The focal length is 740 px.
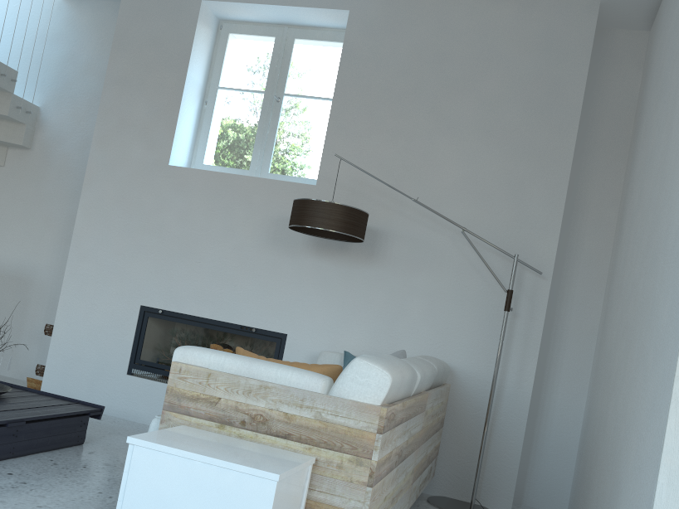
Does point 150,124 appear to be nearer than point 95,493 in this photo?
No

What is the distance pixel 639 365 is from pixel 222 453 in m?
1.64

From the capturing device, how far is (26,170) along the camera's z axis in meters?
6.20

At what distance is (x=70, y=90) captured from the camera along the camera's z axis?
620 centimetres

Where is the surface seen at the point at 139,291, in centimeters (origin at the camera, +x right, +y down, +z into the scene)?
(-142, 26, 521)

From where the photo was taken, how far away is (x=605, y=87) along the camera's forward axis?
500cm

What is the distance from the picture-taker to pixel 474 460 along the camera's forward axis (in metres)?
4.50

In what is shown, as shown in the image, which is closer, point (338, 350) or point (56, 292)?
point (338, 350)

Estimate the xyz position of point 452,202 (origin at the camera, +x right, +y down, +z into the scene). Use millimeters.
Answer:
(725, -331, 4745)

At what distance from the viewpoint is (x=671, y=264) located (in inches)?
101

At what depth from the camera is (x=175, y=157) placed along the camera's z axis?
5.36 metres

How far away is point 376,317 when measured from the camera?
4766 mm

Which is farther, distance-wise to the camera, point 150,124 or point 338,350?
point 150,124

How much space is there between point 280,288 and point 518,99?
196 cm

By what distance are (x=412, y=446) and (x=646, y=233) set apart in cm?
142

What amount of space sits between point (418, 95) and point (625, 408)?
2612 millimetres

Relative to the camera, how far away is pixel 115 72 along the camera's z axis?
549 centimetres

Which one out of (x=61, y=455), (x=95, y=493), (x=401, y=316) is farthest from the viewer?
(x=401, y=316)

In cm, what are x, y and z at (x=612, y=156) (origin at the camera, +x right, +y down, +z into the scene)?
(180, -65, 493)

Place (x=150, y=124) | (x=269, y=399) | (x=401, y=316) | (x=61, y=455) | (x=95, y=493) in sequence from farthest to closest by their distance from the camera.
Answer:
(x=150, y=124), (x=401, y=316), (x=61, y=455), (x=95, y=493), (x=269, y=399)

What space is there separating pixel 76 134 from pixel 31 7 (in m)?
1.04

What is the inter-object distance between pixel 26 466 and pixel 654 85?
12.5ft

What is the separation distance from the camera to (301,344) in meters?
4.86
